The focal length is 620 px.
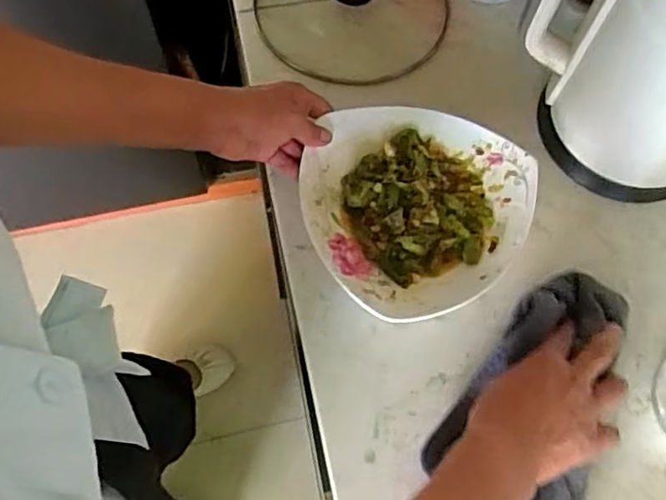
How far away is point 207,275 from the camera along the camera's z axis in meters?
1.33

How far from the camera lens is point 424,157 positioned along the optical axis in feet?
1.79

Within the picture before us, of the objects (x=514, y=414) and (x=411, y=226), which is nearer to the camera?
(x=514, y=414)

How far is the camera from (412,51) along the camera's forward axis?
0.65m

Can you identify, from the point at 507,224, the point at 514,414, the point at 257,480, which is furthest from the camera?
the point at 257,480

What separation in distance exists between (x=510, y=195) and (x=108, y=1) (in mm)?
665

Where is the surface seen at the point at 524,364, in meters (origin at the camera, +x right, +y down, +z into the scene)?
(0.136, 0.080, 0.436)

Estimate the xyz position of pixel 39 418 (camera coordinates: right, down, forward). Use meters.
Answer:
(-0.108, 0.062, 0.238)

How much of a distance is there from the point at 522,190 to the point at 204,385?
0.86m

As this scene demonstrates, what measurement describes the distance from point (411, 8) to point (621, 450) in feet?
1.54

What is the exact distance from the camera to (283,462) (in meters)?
1.19

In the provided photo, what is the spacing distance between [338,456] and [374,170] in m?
0.23

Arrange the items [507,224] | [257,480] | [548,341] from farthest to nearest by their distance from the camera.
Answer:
[257,480]
[507,224]
[548,341]

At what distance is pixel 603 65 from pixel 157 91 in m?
0.35

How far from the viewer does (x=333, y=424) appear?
19.15 inches

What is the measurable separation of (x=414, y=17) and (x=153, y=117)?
333 mm

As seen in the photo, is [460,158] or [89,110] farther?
[460,158]

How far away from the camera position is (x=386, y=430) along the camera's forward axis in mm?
482

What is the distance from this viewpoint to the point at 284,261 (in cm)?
53.7

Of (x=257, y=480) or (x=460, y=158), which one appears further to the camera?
(x=257, y=480)

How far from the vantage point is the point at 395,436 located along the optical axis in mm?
480

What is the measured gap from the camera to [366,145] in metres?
0.55

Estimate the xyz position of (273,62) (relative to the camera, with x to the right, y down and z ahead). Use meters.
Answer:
(-0.063, -0.204, 0.671)
